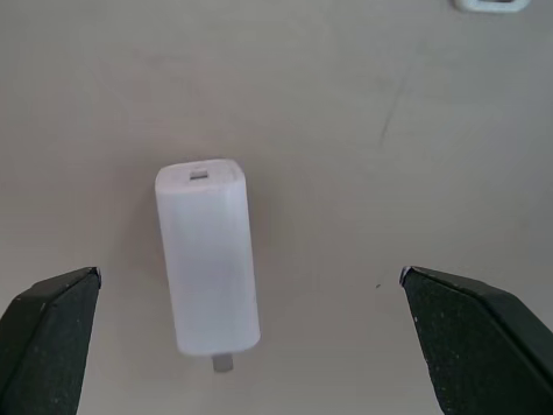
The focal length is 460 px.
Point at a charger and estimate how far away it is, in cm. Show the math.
Position in the image: (208, 255)
Opposite edges: (167, 271), (252, 261)
Apparent size = sqrt((252 - 167)**2 + (271 - 261)**2) = 86 px
True size ~ 2.3 cm
Depth = focal length * true size / apparent size = 460 * 2.3 / 86 = 12.3 cm
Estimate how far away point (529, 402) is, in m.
0.06
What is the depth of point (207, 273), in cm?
12.1
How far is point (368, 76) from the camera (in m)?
0.14
